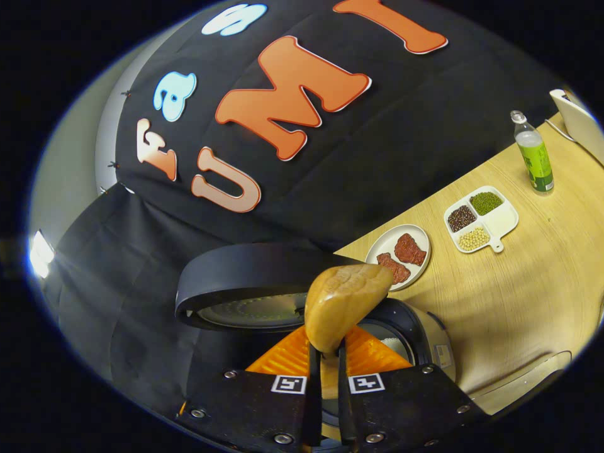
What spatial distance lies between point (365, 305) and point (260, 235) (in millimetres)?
812

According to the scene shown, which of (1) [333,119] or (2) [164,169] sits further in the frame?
(2) [164,169]

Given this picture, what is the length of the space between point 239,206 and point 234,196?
0.164 ft

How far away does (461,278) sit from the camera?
0.288 meters

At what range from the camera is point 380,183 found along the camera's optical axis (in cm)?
55.5

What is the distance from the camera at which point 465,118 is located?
12.29 inches

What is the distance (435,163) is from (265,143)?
0.495 meters

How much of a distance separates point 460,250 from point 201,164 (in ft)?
2.602

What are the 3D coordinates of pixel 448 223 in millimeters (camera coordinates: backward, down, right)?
(-385, -10, 346)

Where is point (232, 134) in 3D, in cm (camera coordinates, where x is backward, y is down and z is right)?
(-51.3, -30.8, -21.4)

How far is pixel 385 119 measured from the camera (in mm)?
405

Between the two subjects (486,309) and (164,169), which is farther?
(164,169)

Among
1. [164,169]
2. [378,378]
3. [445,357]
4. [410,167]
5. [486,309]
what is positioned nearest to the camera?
[378,378]

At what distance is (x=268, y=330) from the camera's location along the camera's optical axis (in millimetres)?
269

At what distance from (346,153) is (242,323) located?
50.9cm

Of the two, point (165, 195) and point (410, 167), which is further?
point (165, 195)

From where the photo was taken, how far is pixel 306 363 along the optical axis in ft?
0.265

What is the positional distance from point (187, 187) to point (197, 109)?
0.368 m

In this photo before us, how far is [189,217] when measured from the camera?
2.425ft

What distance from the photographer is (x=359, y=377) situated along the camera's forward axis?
0.198 ft

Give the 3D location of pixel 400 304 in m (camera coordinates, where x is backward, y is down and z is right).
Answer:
(-0.218, 0.116, 0.125)

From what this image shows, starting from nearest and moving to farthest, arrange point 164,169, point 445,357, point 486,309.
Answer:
point 445,357 < point 486,309 < point 164,169

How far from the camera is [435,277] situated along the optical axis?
0.350 meters
